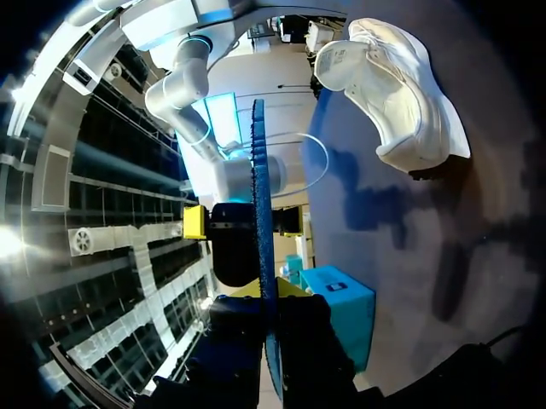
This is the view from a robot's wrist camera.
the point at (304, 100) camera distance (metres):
2.13
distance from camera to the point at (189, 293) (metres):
5.55
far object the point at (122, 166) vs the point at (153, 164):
point at (153, 164)
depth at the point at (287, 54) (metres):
2.01
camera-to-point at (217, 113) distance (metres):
1.48
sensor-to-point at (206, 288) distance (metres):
6.55
